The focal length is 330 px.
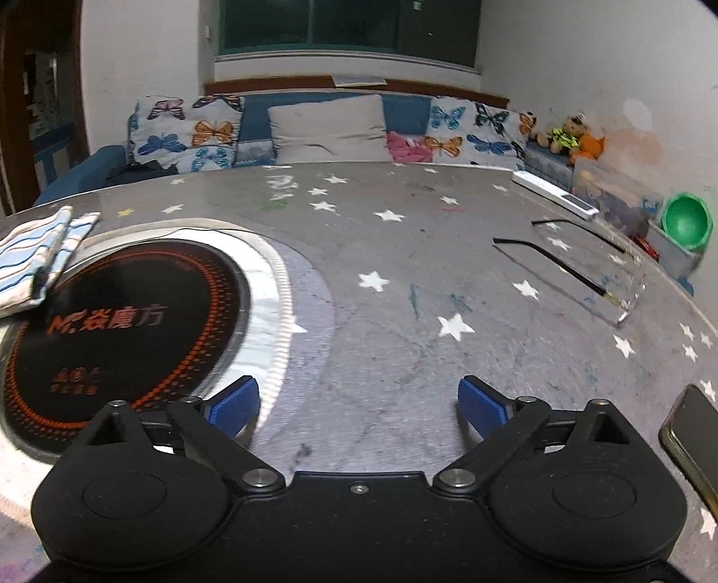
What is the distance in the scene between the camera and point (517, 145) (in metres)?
1.587

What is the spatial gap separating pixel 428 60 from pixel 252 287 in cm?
266.3

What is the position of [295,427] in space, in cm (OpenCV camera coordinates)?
(-3.1, 5.9, 14.6)

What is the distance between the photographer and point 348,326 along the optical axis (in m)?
0.203

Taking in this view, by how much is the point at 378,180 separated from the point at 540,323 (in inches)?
11.50

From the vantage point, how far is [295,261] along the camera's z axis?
0.259 m

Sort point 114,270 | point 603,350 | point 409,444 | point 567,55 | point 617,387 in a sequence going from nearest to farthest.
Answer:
point 409,444 → point 617,387 → point 603,350 → point 114,270 → point 567,55

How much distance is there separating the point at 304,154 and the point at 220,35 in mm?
1386

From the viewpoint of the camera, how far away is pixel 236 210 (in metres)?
0.331

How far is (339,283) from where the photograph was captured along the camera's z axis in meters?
0.237

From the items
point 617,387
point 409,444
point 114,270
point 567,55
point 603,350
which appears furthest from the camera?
point 567,55

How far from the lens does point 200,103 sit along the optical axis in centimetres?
130.5

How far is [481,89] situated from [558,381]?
282.5cm

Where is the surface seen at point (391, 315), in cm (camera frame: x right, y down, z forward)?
(2.0, 1.0, 21.1)

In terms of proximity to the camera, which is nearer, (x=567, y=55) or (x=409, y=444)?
(x=409, y=444)

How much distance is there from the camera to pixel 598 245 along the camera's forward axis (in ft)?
1.056

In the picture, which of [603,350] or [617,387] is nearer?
[617,387]

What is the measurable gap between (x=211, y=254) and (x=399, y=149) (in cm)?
156.2

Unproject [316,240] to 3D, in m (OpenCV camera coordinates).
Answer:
(-0.038, -0.051, 0.286)

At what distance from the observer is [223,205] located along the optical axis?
0.342 m

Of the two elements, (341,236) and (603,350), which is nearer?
(603,350)

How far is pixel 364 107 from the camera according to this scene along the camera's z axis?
4.971ft

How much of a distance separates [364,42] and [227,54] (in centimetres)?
102.1
